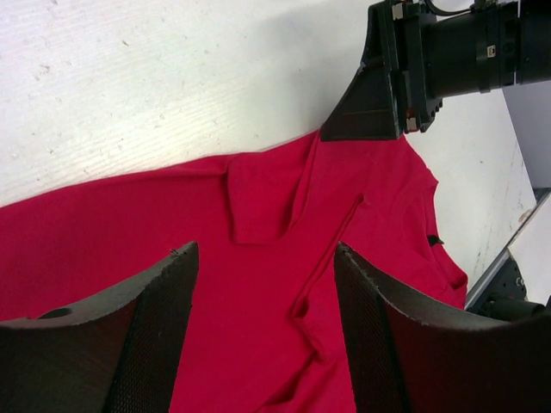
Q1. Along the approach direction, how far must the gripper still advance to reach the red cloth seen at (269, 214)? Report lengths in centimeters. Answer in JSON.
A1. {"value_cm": 12.5}

